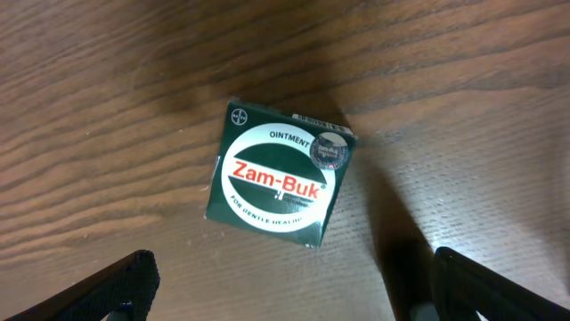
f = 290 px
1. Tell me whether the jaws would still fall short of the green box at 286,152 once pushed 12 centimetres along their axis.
no
